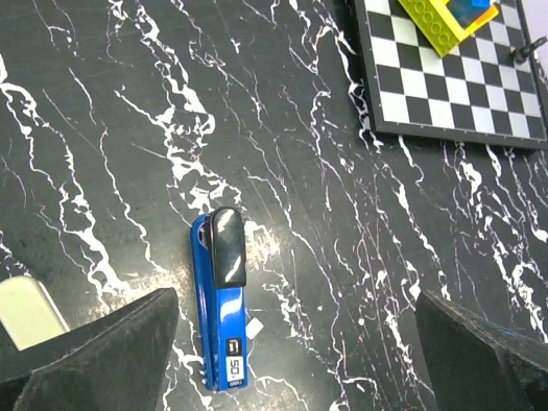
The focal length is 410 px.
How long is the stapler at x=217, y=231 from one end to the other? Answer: Probably 13.9 cm.
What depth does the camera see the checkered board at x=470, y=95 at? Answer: I'd say 52.9 cm.
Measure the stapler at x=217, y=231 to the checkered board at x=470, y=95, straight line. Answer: My estimate is 40.2 cm.
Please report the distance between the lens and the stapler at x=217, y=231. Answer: Somewhere near 31.4 cm.
